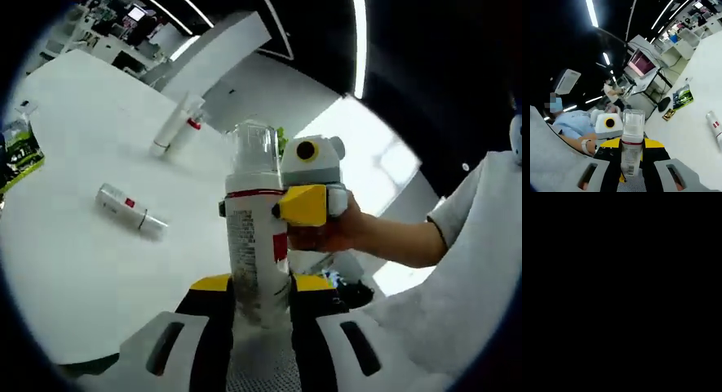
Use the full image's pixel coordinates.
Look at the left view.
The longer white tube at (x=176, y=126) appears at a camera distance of 343 millimetres.
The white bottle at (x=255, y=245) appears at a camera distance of 90 millimetres.
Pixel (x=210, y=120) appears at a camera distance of 2968 millimetres.
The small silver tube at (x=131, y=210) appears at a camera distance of 184 millimetres.
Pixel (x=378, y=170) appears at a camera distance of 2081 millimetres.
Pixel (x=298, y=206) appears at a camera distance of 85 millimetres.
